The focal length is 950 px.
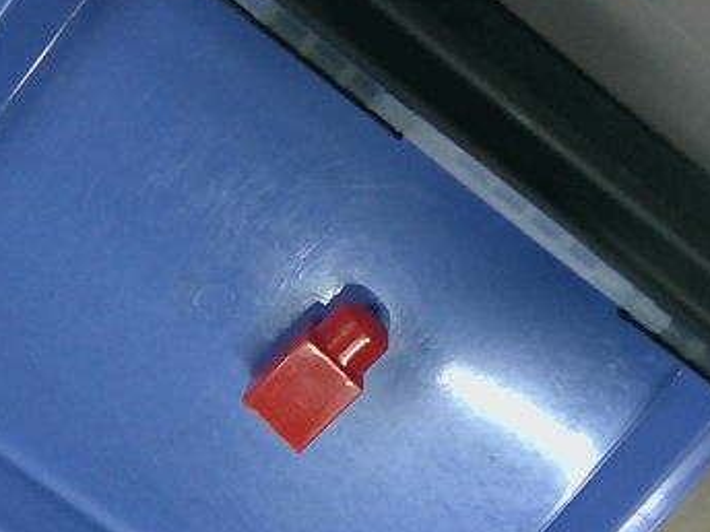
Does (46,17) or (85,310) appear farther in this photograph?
(85,310)

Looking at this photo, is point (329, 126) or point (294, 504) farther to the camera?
point (294, 504)

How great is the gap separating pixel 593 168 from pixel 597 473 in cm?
23.3

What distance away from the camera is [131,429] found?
16.11 inches

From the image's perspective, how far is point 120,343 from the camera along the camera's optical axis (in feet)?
1.32

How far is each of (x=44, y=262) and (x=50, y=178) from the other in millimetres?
35

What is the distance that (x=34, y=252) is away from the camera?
1.296ft

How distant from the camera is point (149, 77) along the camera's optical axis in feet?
1.24

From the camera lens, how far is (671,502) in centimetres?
37.8

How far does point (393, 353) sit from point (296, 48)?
0.672ft

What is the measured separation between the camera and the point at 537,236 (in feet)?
0.72

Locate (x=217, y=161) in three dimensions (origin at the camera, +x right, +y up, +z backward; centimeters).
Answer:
(-5.4, 4.2, -38.5)

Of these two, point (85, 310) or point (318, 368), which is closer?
point (318, 368)

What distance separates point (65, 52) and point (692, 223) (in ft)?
0.86

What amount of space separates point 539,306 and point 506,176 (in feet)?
0.63

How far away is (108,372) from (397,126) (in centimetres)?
23.0

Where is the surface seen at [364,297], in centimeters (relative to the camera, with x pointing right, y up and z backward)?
(0.4, -1.3, -39.4)

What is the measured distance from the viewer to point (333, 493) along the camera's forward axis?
0.41 meters

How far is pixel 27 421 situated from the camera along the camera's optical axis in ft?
1.34

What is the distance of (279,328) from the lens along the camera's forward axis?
1.306 ft

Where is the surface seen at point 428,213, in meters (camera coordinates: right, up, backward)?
(0.030, 0.021, -0.386)
